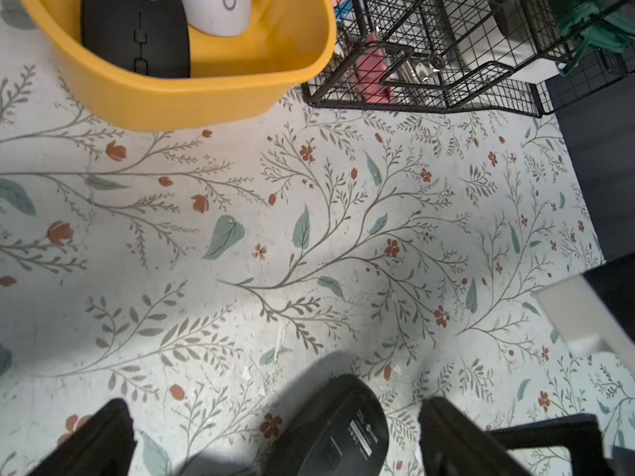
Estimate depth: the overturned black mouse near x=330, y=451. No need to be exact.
7 in
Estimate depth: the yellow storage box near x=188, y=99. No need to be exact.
6 in
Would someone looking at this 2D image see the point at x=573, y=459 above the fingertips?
no
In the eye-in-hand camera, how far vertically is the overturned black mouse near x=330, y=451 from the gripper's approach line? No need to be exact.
down: 4 in
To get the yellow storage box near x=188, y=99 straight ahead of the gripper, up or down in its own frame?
up
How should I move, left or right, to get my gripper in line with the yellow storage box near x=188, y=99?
left
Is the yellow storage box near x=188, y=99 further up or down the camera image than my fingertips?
up
